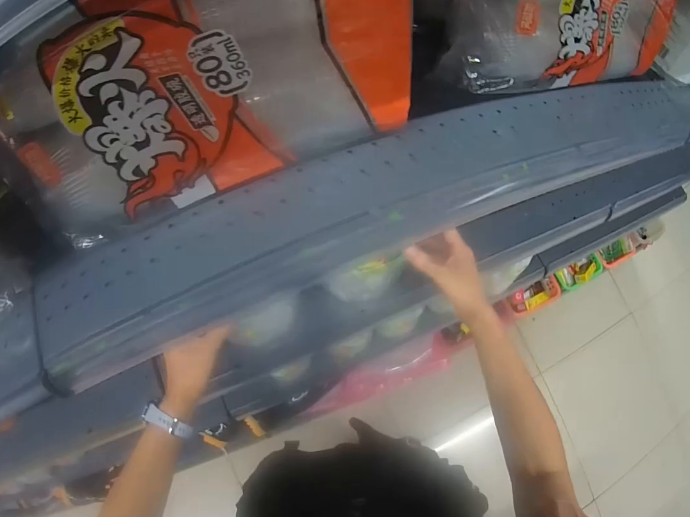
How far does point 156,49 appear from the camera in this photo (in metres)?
0.20

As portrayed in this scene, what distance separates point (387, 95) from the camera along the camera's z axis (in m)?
0.30

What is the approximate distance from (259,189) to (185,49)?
154mm

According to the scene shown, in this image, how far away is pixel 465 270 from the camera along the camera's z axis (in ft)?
1.52

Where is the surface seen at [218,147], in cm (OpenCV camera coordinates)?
(-9.2, -8.4, 27.4)

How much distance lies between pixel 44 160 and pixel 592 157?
51.9cm

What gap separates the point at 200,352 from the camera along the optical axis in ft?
1.34

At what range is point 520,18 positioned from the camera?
293 mm

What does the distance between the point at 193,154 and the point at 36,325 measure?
226 millimetres

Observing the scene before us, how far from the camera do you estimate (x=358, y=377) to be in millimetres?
1117

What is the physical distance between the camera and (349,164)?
0.35 m

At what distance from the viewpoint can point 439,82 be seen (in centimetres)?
38.7

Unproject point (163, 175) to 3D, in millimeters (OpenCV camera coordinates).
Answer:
(-135, -67, 272)

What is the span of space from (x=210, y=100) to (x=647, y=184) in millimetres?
1014

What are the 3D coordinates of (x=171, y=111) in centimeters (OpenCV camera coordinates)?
(-11.6, -10.4, 23.8)

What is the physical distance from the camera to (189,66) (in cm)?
21.9
